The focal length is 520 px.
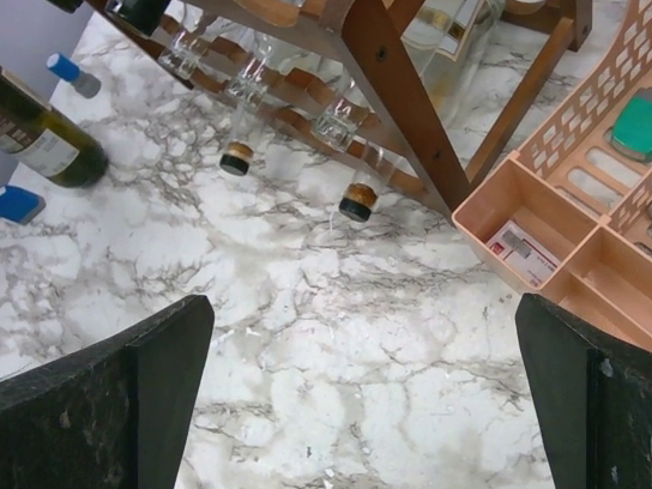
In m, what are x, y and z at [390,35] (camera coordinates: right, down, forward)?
(0.033, -0.106, 0.259)

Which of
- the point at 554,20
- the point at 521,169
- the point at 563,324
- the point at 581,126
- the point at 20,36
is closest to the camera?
the point at 563,324

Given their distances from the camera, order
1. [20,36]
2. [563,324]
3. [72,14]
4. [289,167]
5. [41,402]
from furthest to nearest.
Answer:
[72,14] > [20,36] > [289,167] > [563,324] > [41,402]

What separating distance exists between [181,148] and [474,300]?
0.407 m

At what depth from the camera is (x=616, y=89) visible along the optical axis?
403 mm

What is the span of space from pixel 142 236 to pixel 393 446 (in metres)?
0.383

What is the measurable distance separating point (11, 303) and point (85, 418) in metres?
0.702

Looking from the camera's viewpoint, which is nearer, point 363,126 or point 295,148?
point 363,126

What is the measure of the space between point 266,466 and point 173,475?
37.3 centimetres

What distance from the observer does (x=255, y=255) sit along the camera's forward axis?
55.1 cm

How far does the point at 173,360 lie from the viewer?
126mm

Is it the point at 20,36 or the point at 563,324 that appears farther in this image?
the point at 20,36

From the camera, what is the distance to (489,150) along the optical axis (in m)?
0.428

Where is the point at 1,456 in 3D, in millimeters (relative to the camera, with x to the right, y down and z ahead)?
(-42, 27, 72)

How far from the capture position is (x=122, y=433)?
10.3 centimetres

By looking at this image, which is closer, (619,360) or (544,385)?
(619,360)

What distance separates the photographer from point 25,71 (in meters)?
0.818

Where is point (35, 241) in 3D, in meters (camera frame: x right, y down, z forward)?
(-0.374, -0.004, 0.716)

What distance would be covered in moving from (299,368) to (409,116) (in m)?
0.272

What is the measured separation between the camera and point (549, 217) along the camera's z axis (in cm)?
40.3

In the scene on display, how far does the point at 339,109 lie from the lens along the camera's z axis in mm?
368

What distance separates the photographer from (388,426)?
432 millimetres

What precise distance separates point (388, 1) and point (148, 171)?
0.483m
